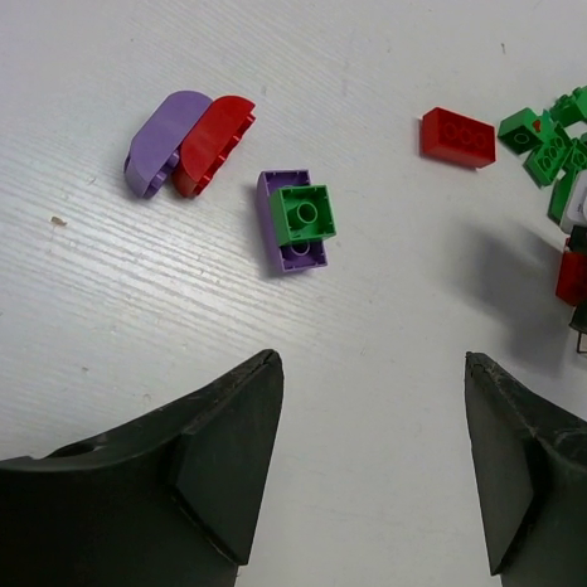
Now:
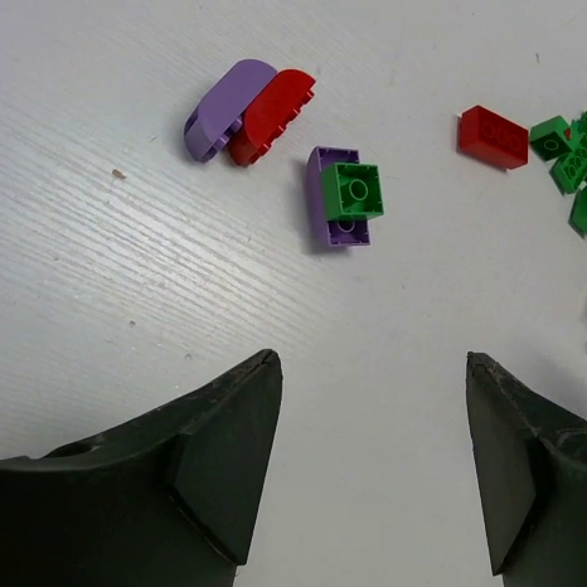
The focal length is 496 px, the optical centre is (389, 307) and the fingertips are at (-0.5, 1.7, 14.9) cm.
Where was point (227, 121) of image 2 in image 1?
[163, 157]
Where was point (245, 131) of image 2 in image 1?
[182, 165]
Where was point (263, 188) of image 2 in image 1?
[213, 217]
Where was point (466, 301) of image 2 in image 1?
[441, 309]
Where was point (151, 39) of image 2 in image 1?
[81, 79]
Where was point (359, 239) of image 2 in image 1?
[316, 261]
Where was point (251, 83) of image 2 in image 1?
[185, 116]
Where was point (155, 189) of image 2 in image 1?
[98, 232]
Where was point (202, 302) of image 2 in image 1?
[157, 341]
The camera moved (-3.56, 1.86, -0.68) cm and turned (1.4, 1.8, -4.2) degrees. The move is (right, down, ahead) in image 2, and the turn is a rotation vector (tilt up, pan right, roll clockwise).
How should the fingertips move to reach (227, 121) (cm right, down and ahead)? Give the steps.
In image 1: (163, 157)
Lens distortion: small
Corrected for the turn = (163, 157) rotated by (-1.4, -1.8, 4.2) degrees = (157, 151)
Shift in x = 157 - 227 = -70 px
Pixels from centre = 157 - 389 = -232 px
Depth = (focal length * move right - pixels from centre * move ahead) / shift = (496 * (-3.56) - (-232) * (-0.68)) / (-70) = (-1765.76 - 157.76) / (-70) = -1923.52 / (-70) = 27.5 cm
Right of the camera = (x - centre x) * depth / focal length = (227 - 389) * 27.5 / 496 = -9.0 cm
Down from the camera = (y - centre y) * depth / focal length = (121 - 307) * 27.5 / 496 = -10.3 cm
Offset = (right, down, depth) - fingertips = (-9.0, -10.3, 27.5) - (-0.5, 1.7, 14.9) = (-8.5, -12.0, 12.6) cm
Is that point where the fingertips would close? no
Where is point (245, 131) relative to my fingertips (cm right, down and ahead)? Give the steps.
In image 1: (182, 165)
Lens distortion: small
Corrected for the turn = (182, 165) rotated by (-1.4, -1.8, 4.2) degrees = (176, 161)
Shift in x = 176 - 245 = -69 px
Pixels from centre = 176 - 389 = -213 px
Depth = (focal length * move right - pixels from centre * move ahead) / shift = (496 * (-3.56) - (-213) * (-0.68)) / (-69) = (-1765.76 - 144.84) / (-69) = -1910.6 / (-69) = 27.7 cm
Right of the camera = (x - centre x) * depth / focal length = (245 - 389) * 27.7 / 496 = -8.0 cm
Down from the camera = (y - centre y) * depth / focal length = (131 - 307) * 27.7 / 496 = -9.8 cm
Offset = (right, down, depth) - fingertips = (-8.0, -9.8, 27.7) - (-0.5, 1.7, 14.9) = (-7.5, -11.5, 12.8) cm
Is that point where the fingertips would close? no
